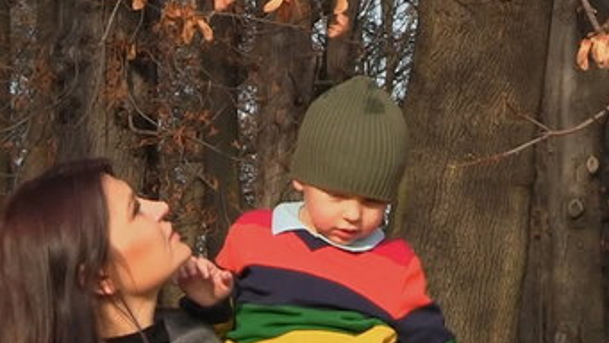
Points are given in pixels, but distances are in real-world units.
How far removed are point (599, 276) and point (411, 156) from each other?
4.94 metres

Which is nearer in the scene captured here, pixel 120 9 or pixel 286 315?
pixel 286 315

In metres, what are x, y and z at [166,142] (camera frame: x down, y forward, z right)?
(-0.18, 11.70, -0.83)

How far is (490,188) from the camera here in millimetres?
8366

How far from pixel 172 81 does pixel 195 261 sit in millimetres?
11091

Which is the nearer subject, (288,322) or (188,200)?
(288,322)

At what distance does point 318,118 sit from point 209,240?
37.9ft

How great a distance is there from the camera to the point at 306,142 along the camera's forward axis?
13.6 feet

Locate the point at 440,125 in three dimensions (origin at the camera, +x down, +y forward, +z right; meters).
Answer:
(-0.20, 8.32, 0.58)

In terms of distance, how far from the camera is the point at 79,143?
8.50m

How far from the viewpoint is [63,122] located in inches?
335

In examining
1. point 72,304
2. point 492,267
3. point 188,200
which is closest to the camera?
point 72,304

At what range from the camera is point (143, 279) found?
349cm

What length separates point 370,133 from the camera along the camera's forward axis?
407 centimetres

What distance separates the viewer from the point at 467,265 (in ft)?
27.3

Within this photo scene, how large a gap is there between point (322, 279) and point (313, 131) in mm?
358

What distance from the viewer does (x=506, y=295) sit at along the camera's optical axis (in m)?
8.48

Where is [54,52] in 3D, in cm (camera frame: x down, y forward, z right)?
(-54, 883, -113)

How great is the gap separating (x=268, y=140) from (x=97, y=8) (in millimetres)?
5468

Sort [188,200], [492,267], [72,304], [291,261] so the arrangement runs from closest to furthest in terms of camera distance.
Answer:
[72,304] → [291,261] → [492,267] → [188,200]

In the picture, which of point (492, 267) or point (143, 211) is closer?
point (143, 211)

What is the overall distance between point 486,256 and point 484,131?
54 cm

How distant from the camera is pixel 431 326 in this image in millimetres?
4071
